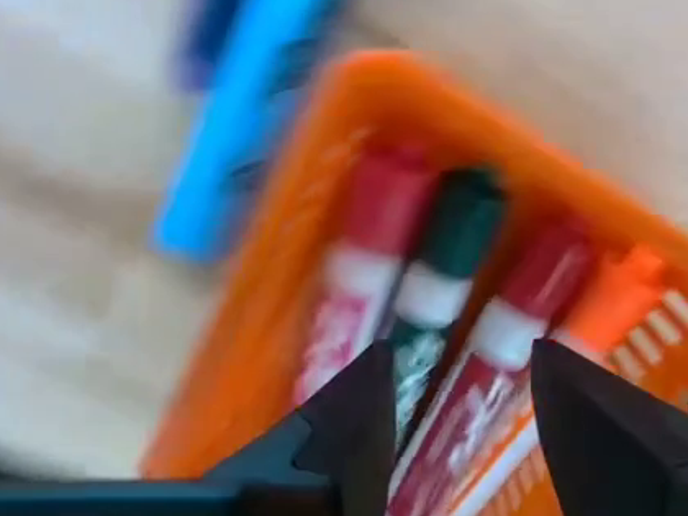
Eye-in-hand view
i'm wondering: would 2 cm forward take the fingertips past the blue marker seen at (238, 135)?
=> Nope.
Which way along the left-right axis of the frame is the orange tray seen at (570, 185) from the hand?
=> Right.
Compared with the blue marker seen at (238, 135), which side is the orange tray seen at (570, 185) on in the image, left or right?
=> Right.
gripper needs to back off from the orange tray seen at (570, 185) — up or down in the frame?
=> Down.
